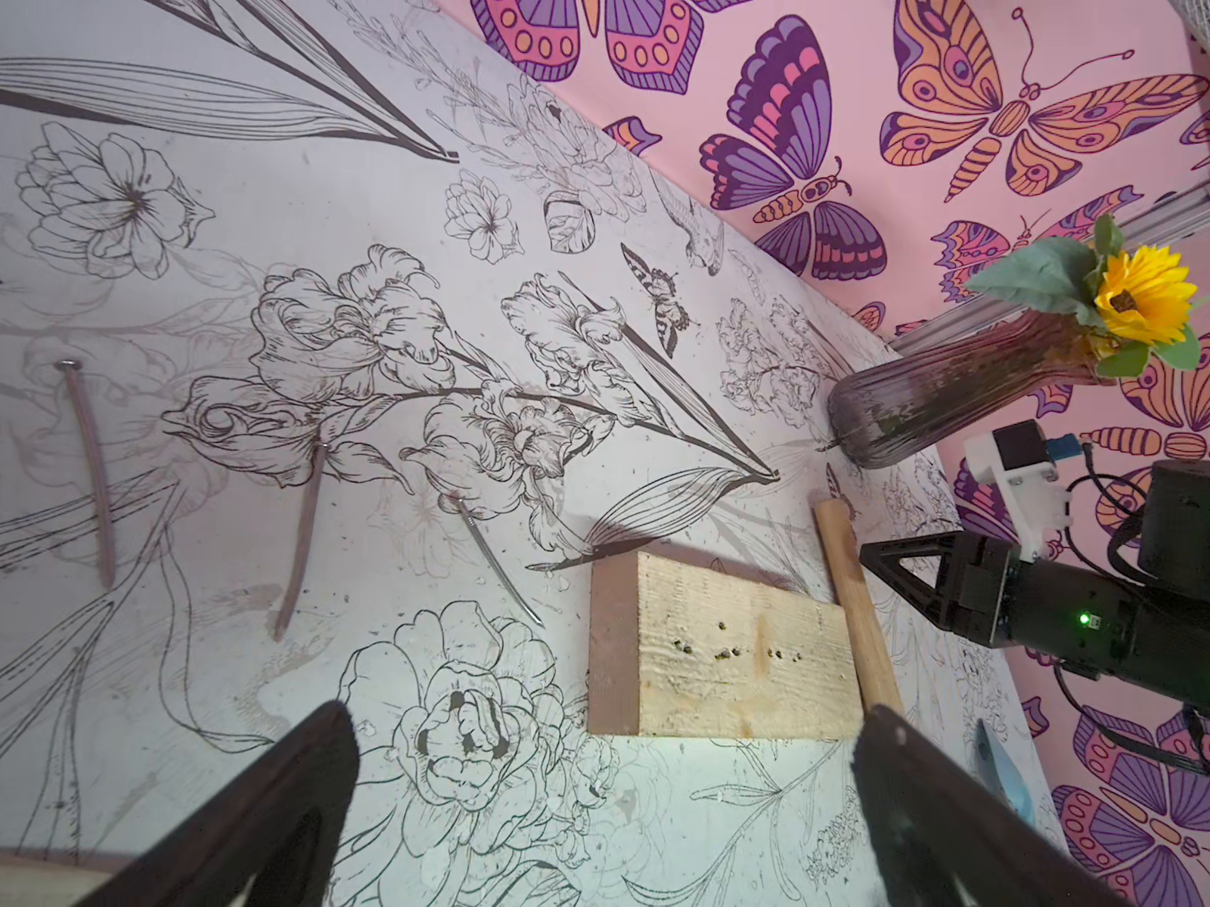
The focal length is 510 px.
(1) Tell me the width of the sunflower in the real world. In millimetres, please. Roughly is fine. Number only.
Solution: 68
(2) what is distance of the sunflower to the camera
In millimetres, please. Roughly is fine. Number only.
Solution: 369
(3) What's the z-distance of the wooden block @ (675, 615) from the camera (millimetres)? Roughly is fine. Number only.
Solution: 264
